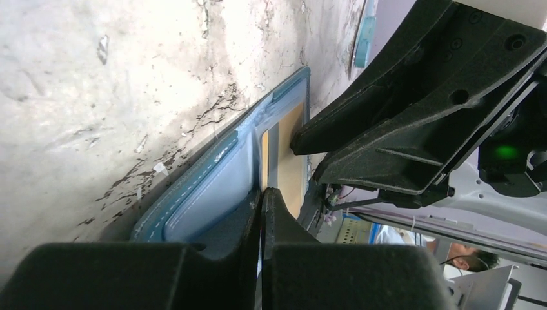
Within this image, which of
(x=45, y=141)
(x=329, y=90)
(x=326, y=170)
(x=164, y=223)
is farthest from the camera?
(x=329, y=90)

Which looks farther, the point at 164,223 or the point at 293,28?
the point at 293,28

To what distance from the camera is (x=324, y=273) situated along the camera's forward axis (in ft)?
0.103

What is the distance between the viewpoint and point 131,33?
0.209 ft

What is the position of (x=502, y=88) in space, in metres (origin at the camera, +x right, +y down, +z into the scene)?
(0.116, -0.036, 0.142)

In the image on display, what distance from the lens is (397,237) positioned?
1540 millimetres

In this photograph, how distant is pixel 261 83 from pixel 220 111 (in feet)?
0.120

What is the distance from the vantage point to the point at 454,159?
0.176 metres

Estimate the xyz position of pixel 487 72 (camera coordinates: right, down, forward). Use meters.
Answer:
(0.103, -0.042, 0.135)

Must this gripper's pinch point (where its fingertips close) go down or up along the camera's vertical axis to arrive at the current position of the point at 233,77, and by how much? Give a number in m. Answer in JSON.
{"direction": "up", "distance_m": 0.050}

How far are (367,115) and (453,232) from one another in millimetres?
666

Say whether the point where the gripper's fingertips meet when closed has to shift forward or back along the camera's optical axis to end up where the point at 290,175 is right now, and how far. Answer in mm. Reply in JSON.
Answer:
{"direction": "forward", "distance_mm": 31}

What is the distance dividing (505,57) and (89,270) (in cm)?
17.5

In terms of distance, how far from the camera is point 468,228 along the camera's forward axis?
2.196 feet

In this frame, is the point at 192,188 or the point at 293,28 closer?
the point at 192,188

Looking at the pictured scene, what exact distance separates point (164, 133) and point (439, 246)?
0.846 metres

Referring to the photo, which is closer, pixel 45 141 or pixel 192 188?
pixel 45 141

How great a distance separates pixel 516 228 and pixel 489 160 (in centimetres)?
50.2

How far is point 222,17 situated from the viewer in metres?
0.094

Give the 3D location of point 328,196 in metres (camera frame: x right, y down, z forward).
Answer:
(0.070, 0.051, 0.376)

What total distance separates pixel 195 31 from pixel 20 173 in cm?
5.7

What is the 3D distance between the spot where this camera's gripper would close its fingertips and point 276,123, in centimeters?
3.8

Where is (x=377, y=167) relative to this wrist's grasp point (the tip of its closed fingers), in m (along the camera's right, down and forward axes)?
(0.066, -0.013, 0.013)

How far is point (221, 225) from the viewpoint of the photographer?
93 millimetres

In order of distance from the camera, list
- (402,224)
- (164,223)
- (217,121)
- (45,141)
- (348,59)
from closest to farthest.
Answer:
1. (45,141)
2. (164,223)
3. (217,121)
4. (348,59)
5. (402,224)

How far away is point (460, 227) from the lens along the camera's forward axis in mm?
680

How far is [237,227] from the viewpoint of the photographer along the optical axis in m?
0.090
